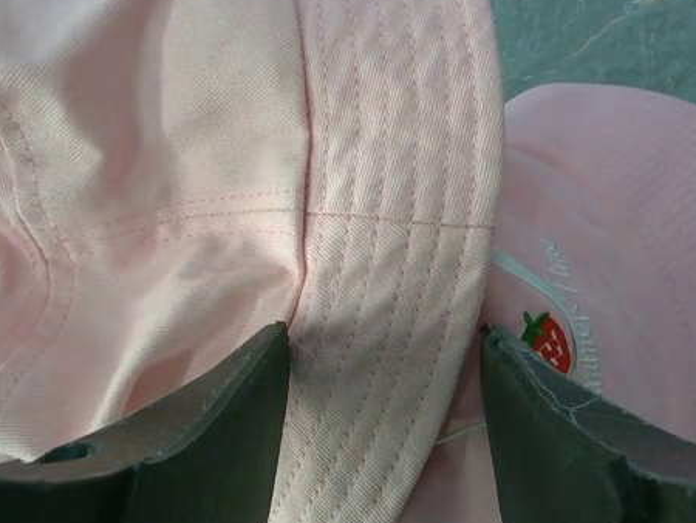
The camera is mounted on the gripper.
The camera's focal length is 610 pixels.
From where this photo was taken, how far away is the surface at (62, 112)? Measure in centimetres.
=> 14.3 cm
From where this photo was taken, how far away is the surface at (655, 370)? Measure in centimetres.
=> 16.4 cm
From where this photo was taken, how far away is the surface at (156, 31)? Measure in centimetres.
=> 14.6 cm
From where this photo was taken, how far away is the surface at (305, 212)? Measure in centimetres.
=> 14.0 cm
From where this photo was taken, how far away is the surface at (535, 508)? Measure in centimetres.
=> 9.6 cm
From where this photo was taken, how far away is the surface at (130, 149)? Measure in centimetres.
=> 15.1 cm
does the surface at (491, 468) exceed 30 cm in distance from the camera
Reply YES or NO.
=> NO
